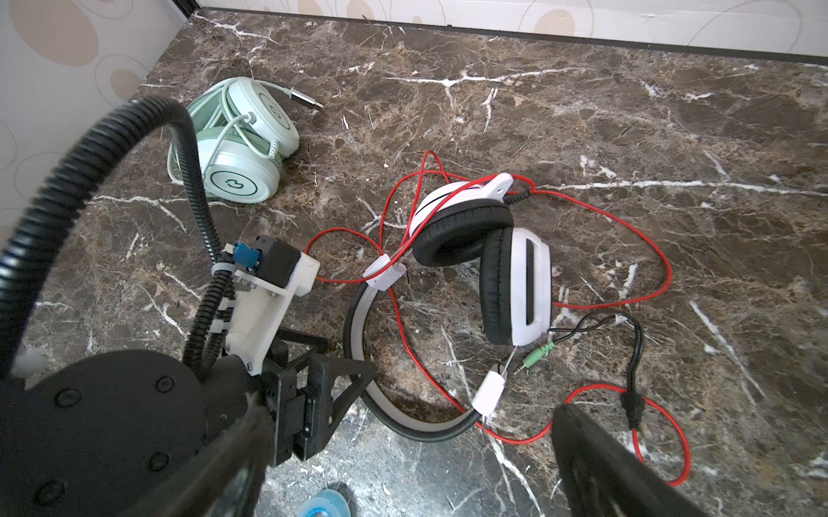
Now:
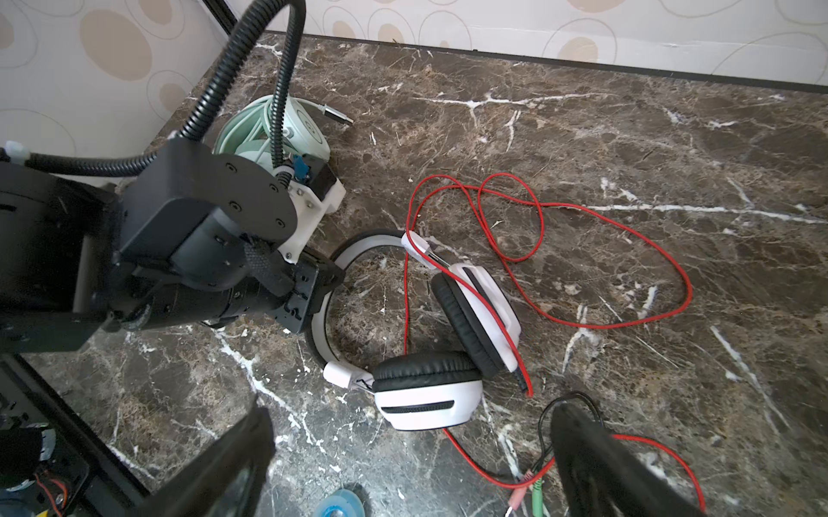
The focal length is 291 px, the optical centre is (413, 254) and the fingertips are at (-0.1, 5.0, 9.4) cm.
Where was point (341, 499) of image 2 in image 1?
[324, 500]
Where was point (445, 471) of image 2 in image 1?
[431, 464]
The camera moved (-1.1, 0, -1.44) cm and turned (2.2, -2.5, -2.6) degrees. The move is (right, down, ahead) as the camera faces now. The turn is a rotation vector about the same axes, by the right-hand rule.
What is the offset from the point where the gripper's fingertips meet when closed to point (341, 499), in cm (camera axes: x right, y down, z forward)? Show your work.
Match in image 1: (324, 500)
Lens distortion: small, but non-square pixels can throw off triangulation
Estimated depth ≈ 28.1 cm
Right of the camera ≈ -7.0 cm
Down from the camera ≈ 22.2 cm
From the fingertips = (right, down, depth) - fingertips = (-7.0, 22.2, 28.1) - (-0.1, 5.0, 9.4) = (-6.9, 17.2, 18.7) cm
Between the fingers? no
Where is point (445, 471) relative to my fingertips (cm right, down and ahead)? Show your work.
Match in image 1: (431, 464)
Lens distortion: small
With the camera's turn undone = (431, 464) rotated by (-2.2, 2.5, 2.6) degrees = (434, 483)
Shift in y = 483 - 471 = 12 px
Pixels from centre = 483 - 254 = 229 px
Depth = (focal length × move down - pixels from centre × move ahead) / shift = (291 × 0 - 229 × (-1.44)) / 12 = (0 - (-329.76)) / 12 = 329.76 / 12 = 27.5 cm
Right of the camera ≈ 3.1 cm
Down from the camera ≈ 19.3 cm
From the fingertips = (right, down, depth) - fingertips = (3.1, 19.3, 27.5) - (-0.1, 5.0, 9.4) = (3.2, 14.3, 18.1) cm
Between the fingers? no
